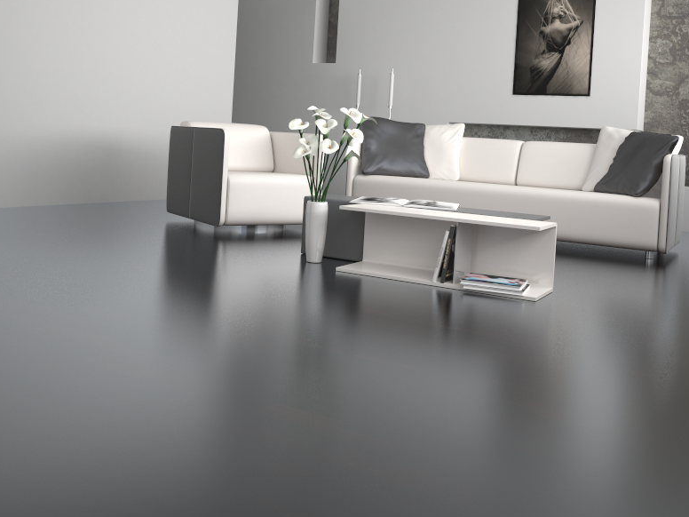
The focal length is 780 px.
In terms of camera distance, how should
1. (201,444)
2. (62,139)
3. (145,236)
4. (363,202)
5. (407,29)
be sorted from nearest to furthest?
(201,444)
(363,202)
(145,236)
(62,139)
(407,29)

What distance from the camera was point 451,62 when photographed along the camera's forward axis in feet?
25.9

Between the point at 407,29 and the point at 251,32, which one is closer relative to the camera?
the point at 407,29

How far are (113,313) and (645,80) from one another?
6048 millimetres

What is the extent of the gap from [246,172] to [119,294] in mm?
2131

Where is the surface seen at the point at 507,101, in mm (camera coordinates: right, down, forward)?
(1614, -1544, 7633)

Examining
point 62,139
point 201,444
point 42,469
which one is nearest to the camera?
point 42,469

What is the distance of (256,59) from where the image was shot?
915 cm

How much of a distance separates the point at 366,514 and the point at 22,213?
4570 mm

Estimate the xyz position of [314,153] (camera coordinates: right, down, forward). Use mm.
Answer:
(-146, -514, 3801)

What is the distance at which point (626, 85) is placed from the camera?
7.05 m

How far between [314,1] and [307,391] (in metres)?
7.37

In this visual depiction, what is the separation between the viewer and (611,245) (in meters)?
4.99

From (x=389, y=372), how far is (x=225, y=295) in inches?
42.0

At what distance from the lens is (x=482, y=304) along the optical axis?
325 centimetres

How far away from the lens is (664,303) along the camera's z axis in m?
3.52

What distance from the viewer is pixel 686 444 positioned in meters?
1.84

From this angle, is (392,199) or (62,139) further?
(62,139)

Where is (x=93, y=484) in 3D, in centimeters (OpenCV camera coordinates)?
(-45, 40, 145)

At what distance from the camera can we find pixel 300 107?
29.2 feet

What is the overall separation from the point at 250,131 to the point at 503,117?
3136mm

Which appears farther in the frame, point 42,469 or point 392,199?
point 392,199

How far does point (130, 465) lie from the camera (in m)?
1.54
